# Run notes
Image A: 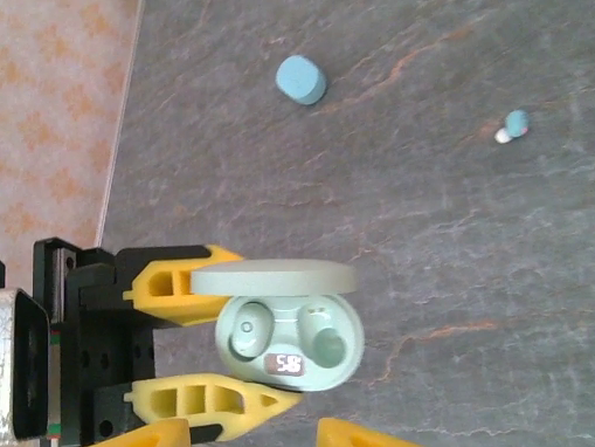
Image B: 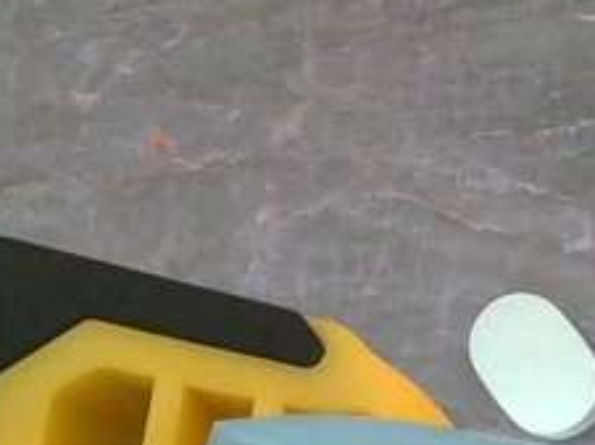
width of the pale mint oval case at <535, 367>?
40 mm.

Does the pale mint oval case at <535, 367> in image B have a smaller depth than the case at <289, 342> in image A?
No.

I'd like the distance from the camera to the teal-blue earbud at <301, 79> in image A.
490 mm.

